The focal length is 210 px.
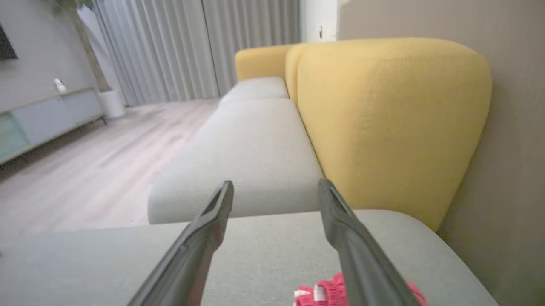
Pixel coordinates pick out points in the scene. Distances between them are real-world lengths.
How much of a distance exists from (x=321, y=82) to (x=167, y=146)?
61.65 inches

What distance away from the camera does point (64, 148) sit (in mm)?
2054

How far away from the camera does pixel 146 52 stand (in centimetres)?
321.2

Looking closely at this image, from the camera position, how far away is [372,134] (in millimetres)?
450

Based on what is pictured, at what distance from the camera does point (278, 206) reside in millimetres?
605

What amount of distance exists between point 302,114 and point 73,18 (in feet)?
10.819

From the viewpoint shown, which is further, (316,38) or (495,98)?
(316,38)

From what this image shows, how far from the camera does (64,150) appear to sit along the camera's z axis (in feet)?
6.599

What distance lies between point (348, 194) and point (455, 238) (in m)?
0.331

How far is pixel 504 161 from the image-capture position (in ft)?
1.387

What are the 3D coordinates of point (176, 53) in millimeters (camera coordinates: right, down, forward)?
(-1504, -1816, 3231)

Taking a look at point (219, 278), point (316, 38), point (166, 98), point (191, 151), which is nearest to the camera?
point (219, 278)

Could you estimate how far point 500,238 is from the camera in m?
0.439

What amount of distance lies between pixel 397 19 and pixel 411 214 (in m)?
0.729

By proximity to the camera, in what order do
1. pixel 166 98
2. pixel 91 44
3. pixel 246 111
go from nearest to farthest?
pixel 246 111 → pixel 91 44 → pixel 166 98

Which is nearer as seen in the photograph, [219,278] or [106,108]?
[219,278]

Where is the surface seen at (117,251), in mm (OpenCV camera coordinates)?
(-302, 159, 399)

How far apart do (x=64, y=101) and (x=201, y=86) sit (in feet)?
6.039

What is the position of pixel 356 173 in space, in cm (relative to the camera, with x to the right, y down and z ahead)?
(20.4, 0.8, 51.1)

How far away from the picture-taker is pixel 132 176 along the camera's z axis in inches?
56.31

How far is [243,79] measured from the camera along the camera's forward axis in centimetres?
265.1

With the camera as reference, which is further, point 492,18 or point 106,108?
point 106,108

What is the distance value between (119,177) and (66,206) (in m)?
0.329
